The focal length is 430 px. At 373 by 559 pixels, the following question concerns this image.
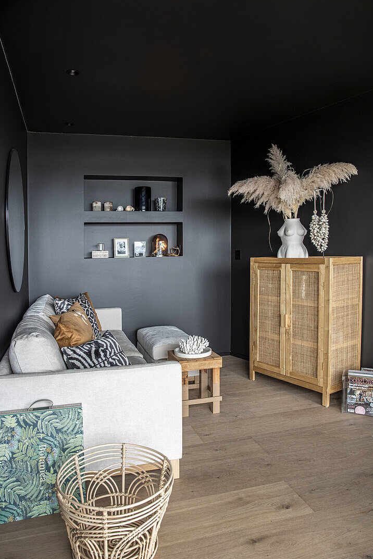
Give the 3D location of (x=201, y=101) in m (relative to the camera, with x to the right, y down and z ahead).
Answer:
(0.13, -1.51, 3.66)

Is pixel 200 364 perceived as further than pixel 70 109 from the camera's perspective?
No

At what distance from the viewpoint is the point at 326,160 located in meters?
3.91

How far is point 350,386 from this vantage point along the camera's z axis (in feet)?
10.8

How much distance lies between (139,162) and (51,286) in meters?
1.67

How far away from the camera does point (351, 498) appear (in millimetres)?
2146

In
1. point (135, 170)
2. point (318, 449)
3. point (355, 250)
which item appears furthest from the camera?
point (135, 170)

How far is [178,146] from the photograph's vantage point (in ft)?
16.0

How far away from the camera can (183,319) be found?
501cm

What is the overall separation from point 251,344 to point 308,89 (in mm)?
2291

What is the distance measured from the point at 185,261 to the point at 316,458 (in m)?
2.84

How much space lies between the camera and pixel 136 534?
1.64 m

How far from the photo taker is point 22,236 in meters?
3.64

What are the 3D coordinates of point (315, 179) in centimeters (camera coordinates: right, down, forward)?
(109, -85, 365)

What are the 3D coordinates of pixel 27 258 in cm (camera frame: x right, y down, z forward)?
(-165, -22, 448)

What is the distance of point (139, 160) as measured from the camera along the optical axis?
4.79 meters

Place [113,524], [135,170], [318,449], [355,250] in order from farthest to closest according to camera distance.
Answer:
[135,170], [355,250], [318,449], [113,524]

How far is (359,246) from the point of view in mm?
3644

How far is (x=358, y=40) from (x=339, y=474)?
2544mm

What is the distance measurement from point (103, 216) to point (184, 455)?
2.82 metres

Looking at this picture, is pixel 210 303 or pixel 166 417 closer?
pixel 166 417

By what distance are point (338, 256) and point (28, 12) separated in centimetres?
282

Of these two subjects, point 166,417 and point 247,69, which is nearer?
point 166,417
